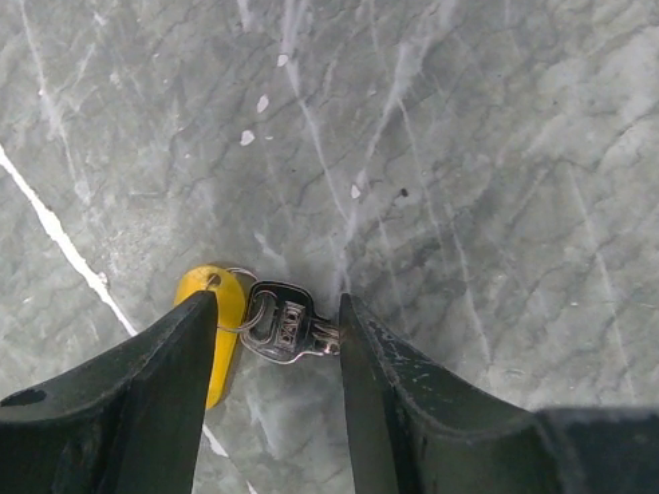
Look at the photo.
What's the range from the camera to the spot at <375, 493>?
7.0 centimetres.

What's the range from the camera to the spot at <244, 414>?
16.4 centimetres.

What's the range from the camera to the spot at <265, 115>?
15.0 centimetres.

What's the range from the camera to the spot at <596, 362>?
14.5 centimetres.

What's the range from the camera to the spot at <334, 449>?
16.0 centimetres.

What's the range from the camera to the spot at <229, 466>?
16.7 centimetres.

